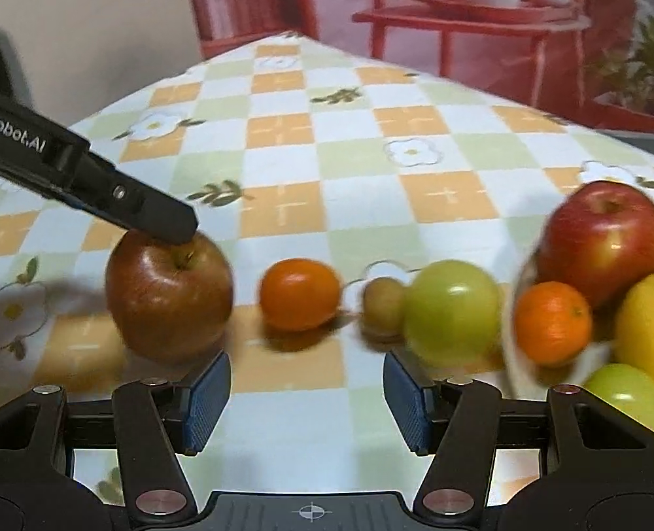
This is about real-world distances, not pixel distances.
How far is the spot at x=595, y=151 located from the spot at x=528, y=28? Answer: Approximately 55.8 centimetres.
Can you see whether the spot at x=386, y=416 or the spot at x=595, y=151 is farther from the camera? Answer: The spot at x=595, y=151.
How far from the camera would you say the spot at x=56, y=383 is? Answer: Approximately 22.0 centimetres.
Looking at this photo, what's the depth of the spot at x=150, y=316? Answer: Approximately 19.0 centimetres.
